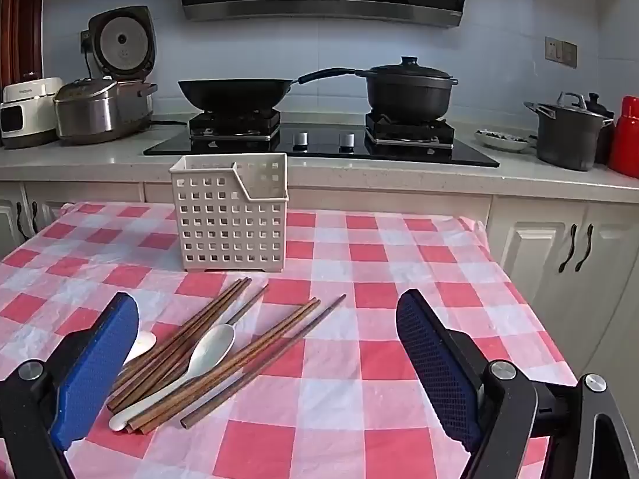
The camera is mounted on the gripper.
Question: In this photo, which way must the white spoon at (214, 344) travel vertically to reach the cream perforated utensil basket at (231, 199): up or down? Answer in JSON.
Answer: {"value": "up"}

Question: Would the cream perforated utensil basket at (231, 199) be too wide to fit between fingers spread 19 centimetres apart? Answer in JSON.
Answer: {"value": false}

